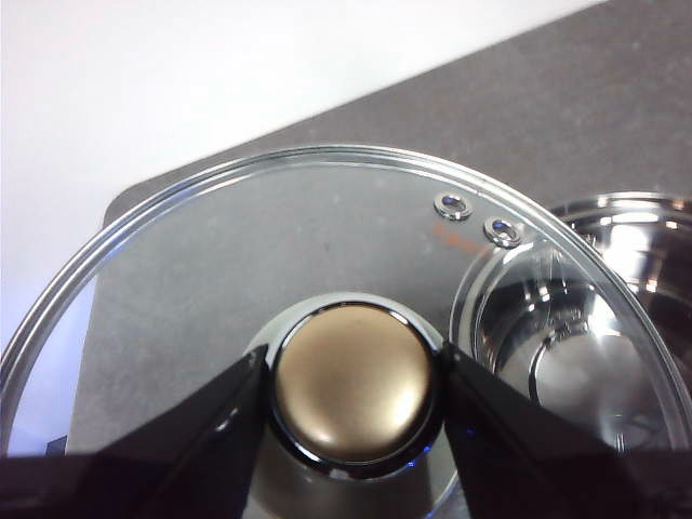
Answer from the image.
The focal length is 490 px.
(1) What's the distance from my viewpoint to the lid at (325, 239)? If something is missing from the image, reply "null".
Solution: 59.5 centimetres
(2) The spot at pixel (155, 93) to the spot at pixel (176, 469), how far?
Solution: 76.1 centimetres
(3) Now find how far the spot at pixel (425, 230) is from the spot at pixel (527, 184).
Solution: 15.9 centimetres
